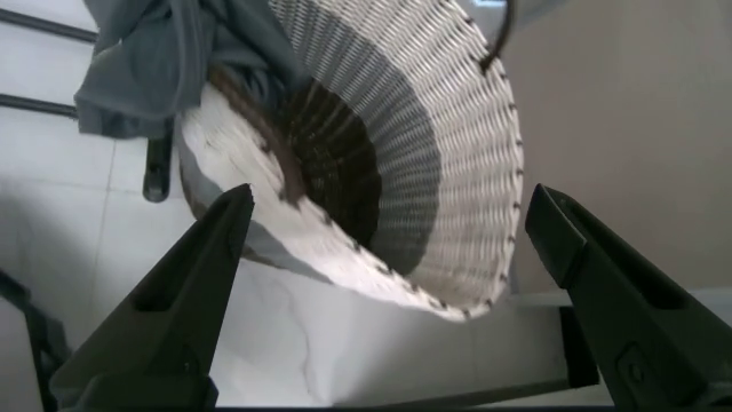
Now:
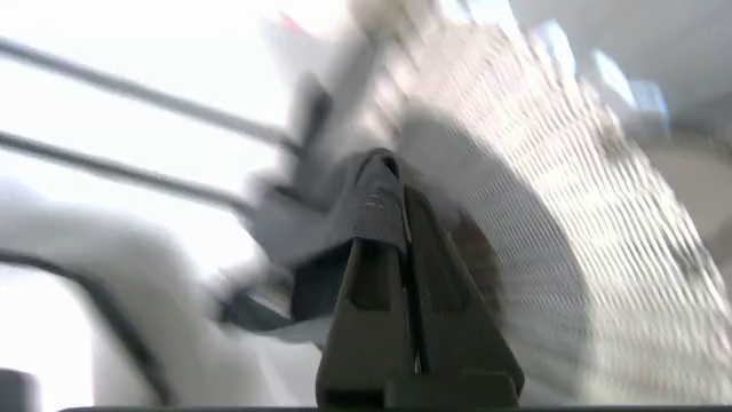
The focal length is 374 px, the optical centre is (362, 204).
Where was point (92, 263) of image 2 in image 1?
out of view
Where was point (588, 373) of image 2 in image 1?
[435, 185]
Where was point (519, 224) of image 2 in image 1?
[367, 78]
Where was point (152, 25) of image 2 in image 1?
out of view
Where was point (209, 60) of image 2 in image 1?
out of view
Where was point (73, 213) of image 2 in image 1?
out of view
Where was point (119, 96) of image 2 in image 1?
out of view
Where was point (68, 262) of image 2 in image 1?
out of view
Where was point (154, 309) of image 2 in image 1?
[20, 226]
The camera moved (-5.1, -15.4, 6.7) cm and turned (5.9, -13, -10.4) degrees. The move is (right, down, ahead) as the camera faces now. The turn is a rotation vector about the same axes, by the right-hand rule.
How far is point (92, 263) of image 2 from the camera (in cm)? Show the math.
Same point in image 1: out of view, so can't triangulate
Depth by eye: about 57.3 cm
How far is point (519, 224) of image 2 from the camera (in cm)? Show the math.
Same point in image 1: (367, 78)
Lens distortion: small
Corrected for the turn = (367, 78) rotated by (-5.9, 13, 10.4) degrees = (472, 127)
Parallax in y = 127 - 224 = -97 px
Pixels from centre = 127 - 204 = -77 px
Depth = (focal length * move down - pixels from centre * move ahead) / parallax = (374 * (-15.4) - (-77) * 6.7) / (-97) = (-5759.6 - (-515.9)) / (-97) = -5243.7 / (-97) = 54.1 cm
